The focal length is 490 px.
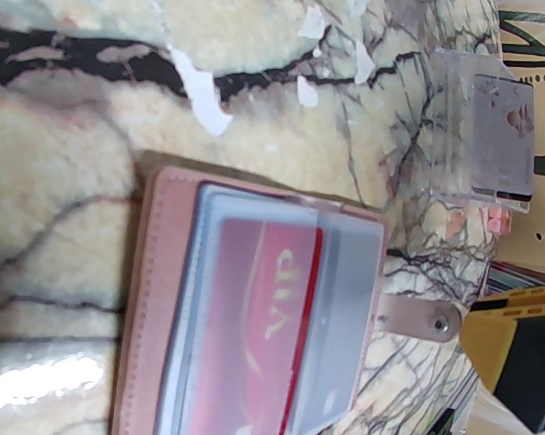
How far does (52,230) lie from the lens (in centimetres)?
10.2

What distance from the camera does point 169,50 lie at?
4.94 inches

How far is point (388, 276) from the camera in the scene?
0.271 meters

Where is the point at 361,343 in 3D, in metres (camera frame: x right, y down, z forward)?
(0.044, 0.059, 0.225)

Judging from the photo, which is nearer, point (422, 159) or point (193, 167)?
point (193, 167)

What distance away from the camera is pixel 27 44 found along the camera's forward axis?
0.300ft

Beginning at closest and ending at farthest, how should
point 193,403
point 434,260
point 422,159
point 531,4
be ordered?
point 193,403
point 422,159
point 434,260
point 531,4

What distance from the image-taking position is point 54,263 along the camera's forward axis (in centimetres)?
10.3

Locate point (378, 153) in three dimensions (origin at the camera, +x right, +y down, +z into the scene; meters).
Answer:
(0.055, -0.032, 0.243)

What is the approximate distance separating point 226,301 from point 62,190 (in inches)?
2.23

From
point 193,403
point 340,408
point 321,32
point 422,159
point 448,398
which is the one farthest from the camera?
point 448,398

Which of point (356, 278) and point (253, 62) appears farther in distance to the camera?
point (356, 278)

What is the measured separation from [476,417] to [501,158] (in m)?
0.562

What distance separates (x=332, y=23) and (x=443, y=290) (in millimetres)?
264

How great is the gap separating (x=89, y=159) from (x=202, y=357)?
0.063m

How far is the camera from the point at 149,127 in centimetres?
12.3

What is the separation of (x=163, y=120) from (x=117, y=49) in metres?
0.024

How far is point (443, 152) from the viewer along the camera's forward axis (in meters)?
0.338

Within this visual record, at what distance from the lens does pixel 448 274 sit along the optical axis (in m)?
0.394

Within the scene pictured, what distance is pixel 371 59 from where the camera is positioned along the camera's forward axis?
23.0cm

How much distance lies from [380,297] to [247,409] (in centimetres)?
12.7

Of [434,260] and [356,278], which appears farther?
[434,260]

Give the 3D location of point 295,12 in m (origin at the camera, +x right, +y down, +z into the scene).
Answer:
(0.011, -0.077, 0.173)
